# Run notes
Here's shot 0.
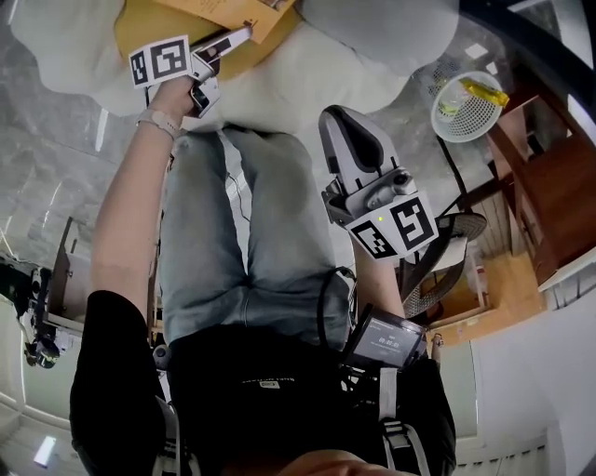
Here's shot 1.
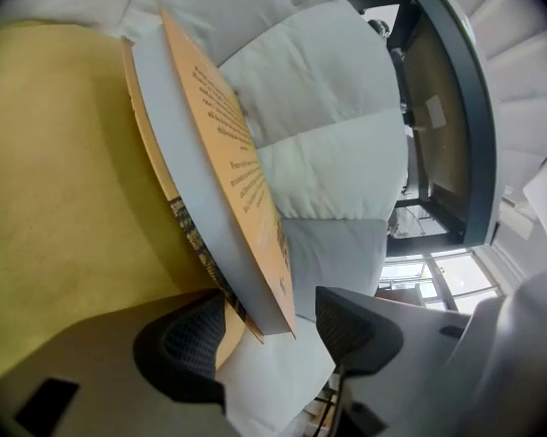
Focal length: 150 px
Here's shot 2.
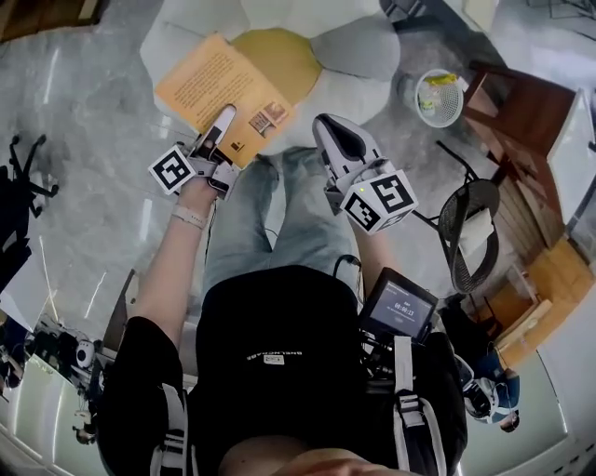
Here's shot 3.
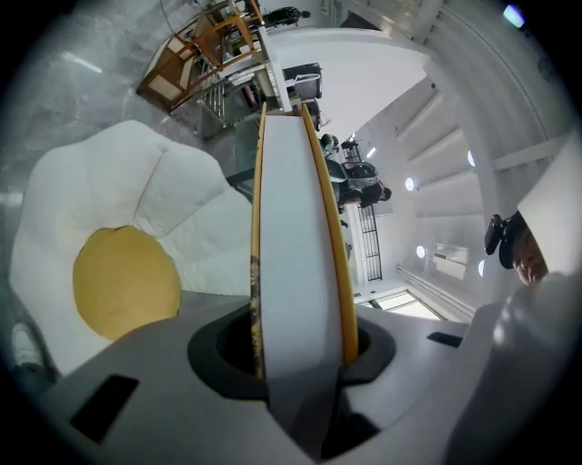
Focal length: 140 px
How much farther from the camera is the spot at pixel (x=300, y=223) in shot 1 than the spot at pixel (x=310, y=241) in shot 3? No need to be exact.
20 cm

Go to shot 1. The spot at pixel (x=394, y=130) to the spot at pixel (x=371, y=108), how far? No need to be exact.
Around 8 cm

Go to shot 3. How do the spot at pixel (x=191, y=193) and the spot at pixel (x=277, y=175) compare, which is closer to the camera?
The spot at pixel (x=277, y=175)

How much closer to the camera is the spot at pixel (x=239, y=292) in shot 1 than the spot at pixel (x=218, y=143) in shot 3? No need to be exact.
102 cm

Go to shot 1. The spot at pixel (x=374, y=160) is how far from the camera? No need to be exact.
Around 25 cm

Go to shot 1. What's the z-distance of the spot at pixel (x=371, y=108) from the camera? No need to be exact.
Around 21 cm

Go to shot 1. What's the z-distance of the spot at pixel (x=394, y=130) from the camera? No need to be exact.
Around 24 cm

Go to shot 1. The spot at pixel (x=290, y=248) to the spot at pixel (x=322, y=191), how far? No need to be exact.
Around 12 cm

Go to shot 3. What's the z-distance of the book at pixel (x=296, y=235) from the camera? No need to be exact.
Around 8 cm

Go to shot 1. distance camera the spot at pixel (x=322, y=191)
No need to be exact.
Around 26 cm

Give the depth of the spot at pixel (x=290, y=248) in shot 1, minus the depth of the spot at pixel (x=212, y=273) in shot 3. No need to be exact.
-27 cm

